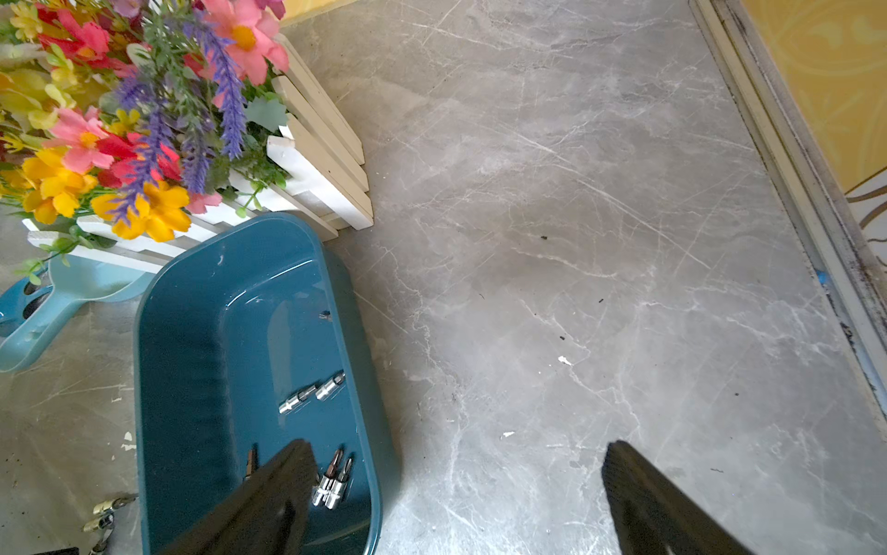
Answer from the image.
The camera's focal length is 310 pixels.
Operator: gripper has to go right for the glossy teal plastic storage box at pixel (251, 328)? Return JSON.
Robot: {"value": false}
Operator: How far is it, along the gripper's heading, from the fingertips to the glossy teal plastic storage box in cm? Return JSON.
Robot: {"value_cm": 18.2}
